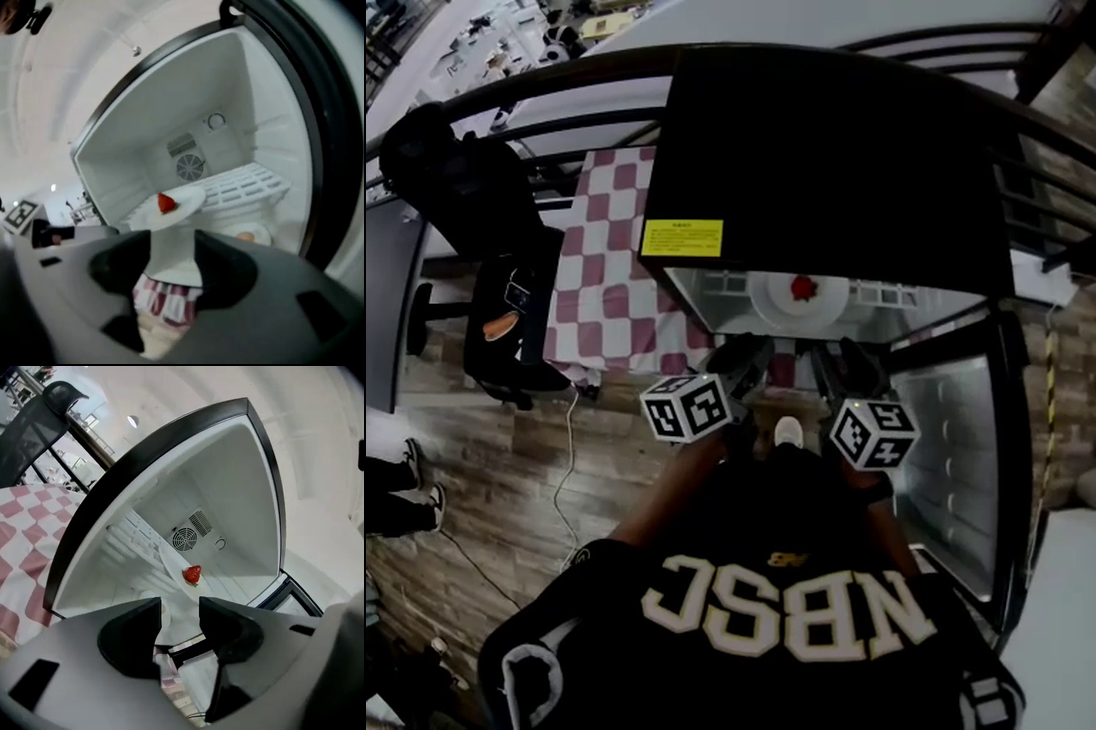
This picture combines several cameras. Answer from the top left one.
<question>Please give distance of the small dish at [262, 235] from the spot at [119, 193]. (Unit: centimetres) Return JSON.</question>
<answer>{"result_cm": 41.9}</answer>
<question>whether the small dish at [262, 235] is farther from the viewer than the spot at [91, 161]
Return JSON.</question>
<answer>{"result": true}</answer>
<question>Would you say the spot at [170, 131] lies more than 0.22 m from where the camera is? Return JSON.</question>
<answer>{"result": true}</answer>
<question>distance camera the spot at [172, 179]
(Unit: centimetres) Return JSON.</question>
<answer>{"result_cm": 36.2}</answer>
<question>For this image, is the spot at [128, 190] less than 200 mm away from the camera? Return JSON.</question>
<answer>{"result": false}</answer>
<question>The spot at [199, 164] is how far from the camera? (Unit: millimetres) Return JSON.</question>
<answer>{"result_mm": 313}</answer>
